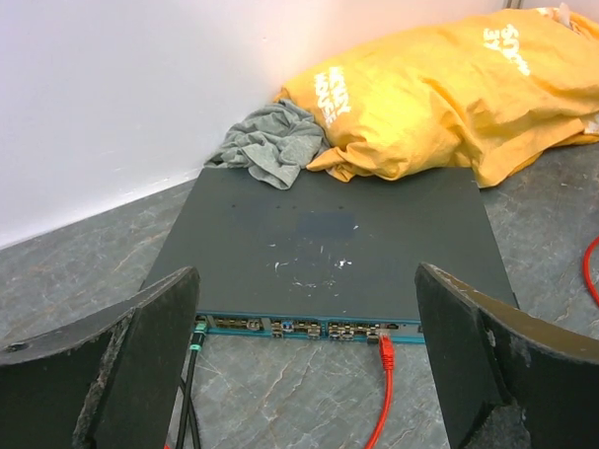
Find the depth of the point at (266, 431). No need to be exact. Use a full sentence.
The point at (266, 431) lies at roughly 15 in from the camera.
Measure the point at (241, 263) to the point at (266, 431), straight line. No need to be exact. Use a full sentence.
The 3D distance between the point at (241, 263) and the point at (266, 431) comes to 8 in.
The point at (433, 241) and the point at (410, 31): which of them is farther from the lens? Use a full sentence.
Measured from the camera, the farther of the point at (433, 241) and the point at (410, 31) is the point at (410, 31).
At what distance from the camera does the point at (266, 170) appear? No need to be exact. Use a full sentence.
Measured from the camera, the point at (266, 170) is 24 in away.
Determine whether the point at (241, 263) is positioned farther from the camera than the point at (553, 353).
Yes
